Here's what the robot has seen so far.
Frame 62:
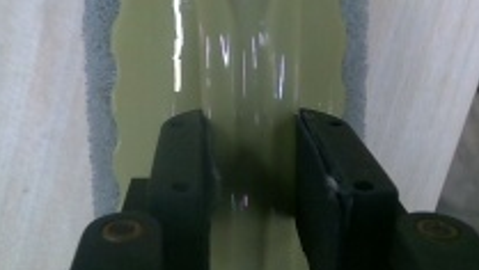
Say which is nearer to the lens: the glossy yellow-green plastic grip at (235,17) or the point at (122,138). glossy yellow-green plastic grip at (235,17)
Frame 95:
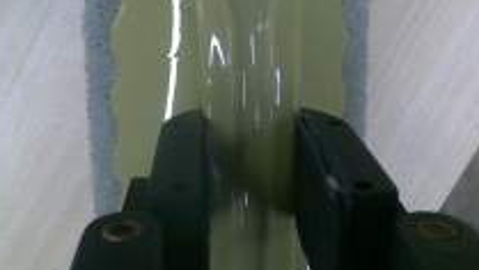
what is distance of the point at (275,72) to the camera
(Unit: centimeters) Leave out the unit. 10.2
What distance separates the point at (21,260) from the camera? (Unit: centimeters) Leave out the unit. 21.1
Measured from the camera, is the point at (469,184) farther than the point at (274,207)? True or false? True.
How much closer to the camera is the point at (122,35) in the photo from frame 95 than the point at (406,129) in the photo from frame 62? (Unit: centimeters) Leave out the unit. 6.5
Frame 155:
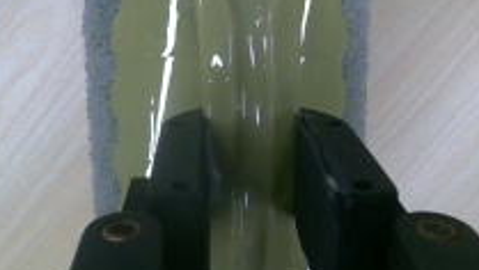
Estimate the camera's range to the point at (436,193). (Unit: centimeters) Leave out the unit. 27.6
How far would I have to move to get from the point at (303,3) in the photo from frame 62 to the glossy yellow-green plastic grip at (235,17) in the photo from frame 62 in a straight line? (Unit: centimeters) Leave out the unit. 2.0
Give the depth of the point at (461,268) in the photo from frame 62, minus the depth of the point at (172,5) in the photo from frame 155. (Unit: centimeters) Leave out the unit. -3.9
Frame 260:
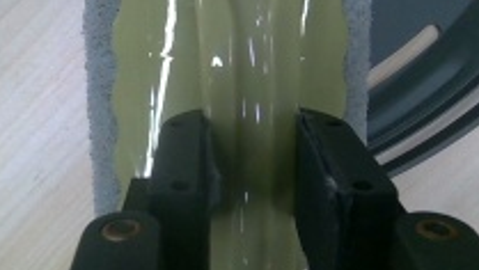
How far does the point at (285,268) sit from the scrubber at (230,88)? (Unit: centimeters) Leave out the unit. 4.4
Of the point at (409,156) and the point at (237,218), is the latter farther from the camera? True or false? False.
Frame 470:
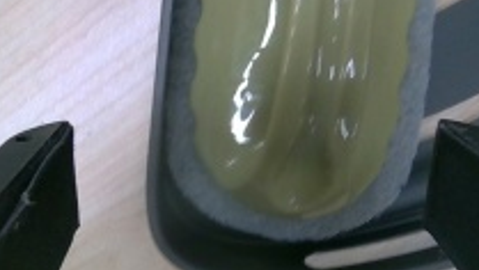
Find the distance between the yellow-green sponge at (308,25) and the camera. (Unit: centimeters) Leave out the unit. 13.3
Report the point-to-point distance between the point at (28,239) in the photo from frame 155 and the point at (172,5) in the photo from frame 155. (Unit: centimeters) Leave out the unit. 19.1
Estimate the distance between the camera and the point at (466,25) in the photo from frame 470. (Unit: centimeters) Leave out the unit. 17.8
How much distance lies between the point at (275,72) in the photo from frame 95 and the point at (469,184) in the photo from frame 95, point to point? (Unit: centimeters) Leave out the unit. 26.6
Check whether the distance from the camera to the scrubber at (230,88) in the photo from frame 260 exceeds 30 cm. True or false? False.
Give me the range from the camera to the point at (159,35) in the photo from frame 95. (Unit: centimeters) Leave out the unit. 10.8
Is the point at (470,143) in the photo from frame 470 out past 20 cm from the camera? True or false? False.
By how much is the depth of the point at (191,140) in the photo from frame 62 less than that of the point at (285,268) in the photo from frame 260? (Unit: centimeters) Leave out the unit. 2.4
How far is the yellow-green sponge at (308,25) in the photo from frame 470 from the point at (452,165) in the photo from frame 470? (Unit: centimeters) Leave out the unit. 5.6
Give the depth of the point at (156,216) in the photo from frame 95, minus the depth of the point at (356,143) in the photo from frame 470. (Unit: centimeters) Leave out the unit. -6.7
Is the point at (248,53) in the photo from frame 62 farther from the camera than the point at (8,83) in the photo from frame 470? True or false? False.
